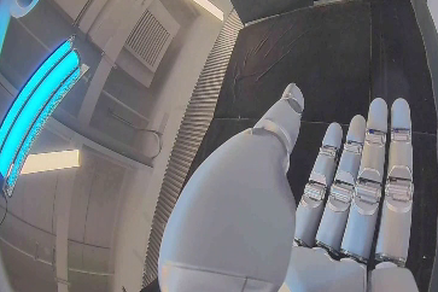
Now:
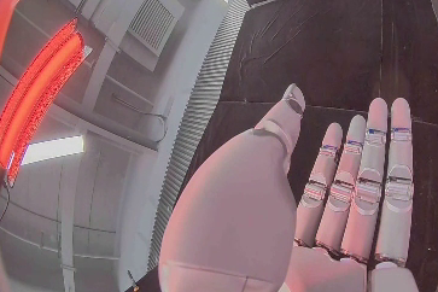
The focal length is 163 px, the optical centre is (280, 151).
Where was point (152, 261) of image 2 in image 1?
[147, 277]
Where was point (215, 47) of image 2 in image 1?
[210, 64]
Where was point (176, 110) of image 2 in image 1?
[171, 126]
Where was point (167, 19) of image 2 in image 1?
[163, 36]
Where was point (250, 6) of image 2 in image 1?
[243, 24]
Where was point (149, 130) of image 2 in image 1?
[144, 146]
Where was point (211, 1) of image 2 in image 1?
[206, 19]
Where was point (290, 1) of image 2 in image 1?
[282, 19]
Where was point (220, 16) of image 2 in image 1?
[214, 34]
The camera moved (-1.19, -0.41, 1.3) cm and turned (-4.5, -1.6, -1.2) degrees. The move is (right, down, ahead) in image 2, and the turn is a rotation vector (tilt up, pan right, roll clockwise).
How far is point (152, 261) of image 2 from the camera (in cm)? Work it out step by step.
Same point in image 1: (147, 277)
Lens distortion: too large to triangulate
Depth by eye ≈ 108.9 cm
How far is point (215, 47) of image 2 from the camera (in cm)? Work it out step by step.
Same point in image 1: (210, 64)
Lens distortion: too large to triangulate
Depth by eye ≈ 139.1 cm
